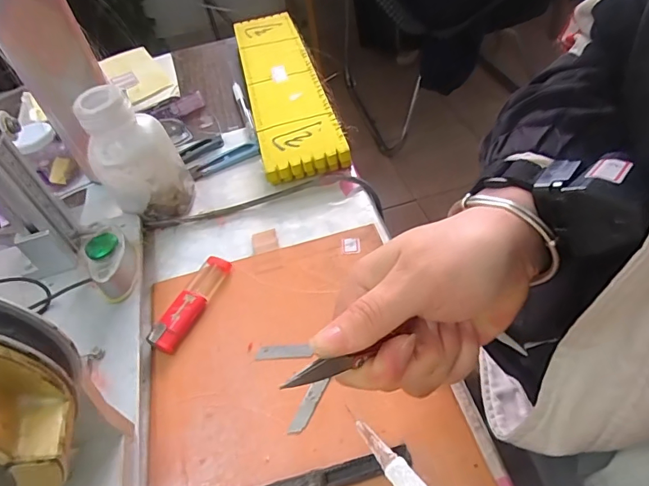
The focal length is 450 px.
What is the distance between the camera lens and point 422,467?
0.828 ft

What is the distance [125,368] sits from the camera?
0.29 meters

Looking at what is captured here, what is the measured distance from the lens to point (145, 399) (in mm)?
301

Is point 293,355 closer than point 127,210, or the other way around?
point 293,355

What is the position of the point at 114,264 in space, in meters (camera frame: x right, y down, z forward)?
(-0.151, 0.015, 0.318)

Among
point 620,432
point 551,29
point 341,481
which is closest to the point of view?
point 620,432

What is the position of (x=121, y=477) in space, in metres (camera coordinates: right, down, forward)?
(-0.103, 0.118, 0.230)

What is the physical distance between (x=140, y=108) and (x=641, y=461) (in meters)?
0.57

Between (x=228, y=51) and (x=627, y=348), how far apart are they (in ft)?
1.92

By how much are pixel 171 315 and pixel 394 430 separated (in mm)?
172

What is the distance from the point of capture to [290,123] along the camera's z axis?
1.448 ft

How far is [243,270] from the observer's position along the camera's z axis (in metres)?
0.36

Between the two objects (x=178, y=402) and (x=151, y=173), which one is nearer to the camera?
(x=178, y=402)

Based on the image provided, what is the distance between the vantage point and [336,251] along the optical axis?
0.36 m

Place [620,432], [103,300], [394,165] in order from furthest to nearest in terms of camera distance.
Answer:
[394,165] > [103,300] > [620,432]

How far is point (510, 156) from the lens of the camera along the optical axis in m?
0.26

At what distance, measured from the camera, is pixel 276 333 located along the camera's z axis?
318mm

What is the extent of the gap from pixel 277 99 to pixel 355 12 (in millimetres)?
1228

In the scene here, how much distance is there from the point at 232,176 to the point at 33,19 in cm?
20.2

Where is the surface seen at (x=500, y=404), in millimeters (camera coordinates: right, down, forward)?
(115, 106, 301)

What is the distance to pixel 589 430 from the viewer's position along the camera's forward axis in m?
0.23

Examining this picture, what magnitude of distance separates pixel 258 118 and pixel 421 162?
3.861 ft

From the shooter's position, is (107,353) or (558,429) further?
(107,353)
